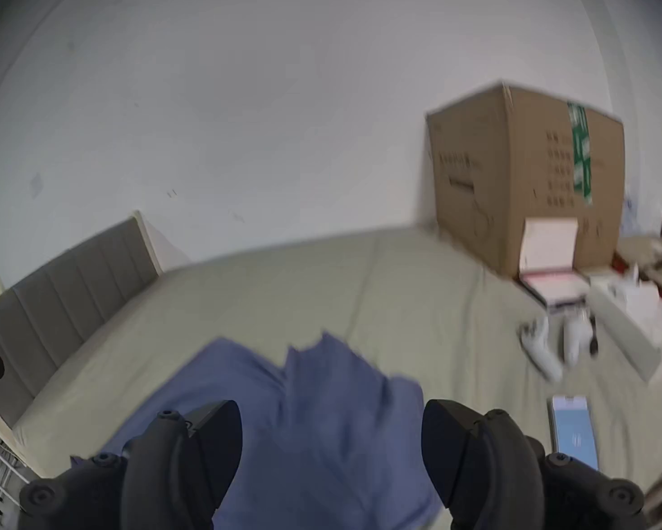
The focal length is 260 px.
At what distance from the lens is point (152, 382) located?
1.392 feet

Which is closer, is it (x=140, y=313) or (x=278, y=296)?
(x=278, y=296)

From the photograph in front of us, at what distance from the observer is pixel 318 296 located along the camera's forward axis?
657 millimetres

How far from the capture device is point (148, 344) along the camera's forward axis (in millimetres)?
568

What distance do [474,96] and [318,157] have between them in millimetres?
684

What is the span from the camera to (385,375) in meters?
0.37

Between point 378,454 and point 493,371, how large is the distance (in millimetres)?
231

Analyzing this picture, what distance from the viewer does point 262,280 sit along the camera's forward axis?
826mm

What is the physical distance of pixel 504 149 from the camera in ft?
1.59

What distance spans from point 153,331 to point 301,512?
2.207 feet

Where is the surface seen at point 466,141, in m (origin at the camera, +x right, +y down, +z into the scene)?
(0.415, -0.391, 0.671)

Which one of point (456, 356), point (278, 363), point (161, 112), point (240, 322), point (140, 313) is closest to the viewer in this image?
point (456, 356)

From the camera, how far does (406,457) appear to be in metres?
0.23

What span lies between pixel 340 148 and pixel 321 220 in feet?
1.10

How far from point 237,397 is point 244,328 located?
0.22m

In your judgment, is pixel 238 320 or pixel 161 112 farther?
pixel 161 112

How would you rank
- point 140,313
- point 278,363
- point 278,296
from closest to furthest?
point 278,363 < point 278,296 < point 140,313

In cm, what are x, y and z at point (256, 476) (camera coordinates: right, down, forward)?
(-9.5, 26.2, 23.7)

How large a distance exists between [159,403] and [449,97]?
143.3 centimetres

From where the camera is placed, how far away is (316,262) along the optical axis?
2.905 feet

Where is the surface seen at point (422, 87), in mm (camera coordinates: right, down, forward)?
(395, -787, 911)

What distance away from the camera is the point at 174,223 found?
3.881ft

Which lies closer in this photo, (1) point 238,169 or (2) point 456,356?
(2) point 456,356
